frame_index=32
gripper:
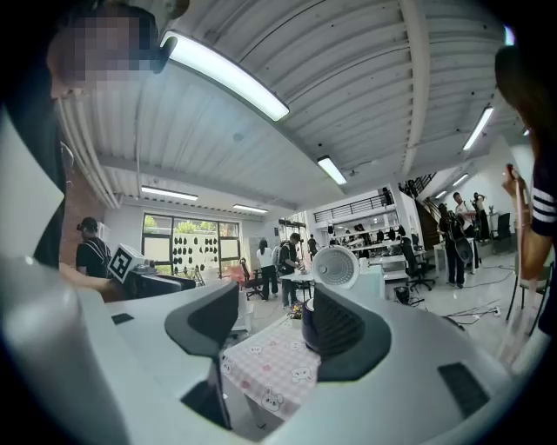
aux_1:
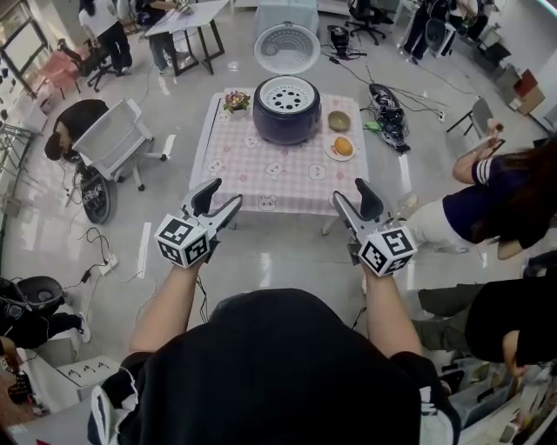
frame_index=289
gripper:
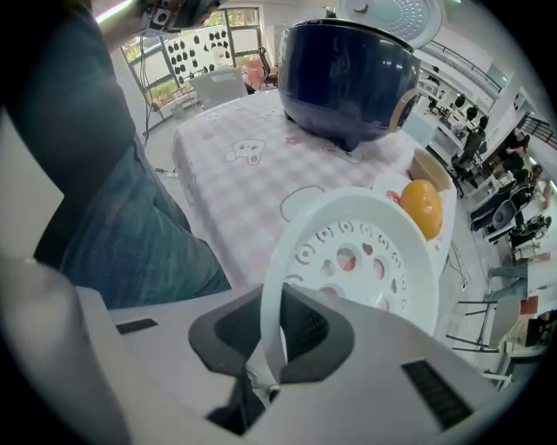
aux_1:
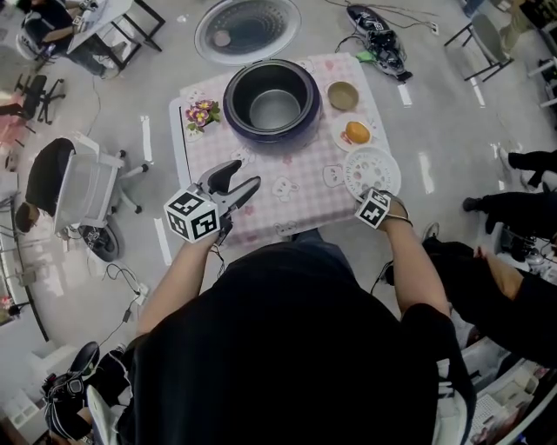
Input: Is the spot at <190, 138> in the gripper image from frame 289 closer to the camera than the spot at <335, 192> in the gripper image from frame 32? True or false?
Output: True
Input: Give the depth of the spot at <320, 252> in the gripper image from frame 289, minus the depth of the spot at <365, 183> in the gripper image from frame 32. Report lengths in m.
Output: -3.32 m
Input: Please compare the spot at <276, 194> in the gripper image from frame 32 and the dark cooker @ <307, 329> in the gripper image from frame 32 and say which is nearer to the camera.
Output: The dark cooker @ <307, 329> in the gripper image from frame 32
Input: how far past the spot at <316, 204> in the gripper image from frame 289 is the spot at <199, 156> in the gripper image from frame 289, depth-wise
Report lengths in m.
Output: 0.14 m
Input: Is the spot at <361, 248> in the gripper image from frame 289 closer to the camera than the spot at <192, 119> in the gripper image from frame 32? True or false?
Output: True
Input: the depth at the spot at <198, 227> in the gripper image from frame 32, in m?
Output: 4.26 m
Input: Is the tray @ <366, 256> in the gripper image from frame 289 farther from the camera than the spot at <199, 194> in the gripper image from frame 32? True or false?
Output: False
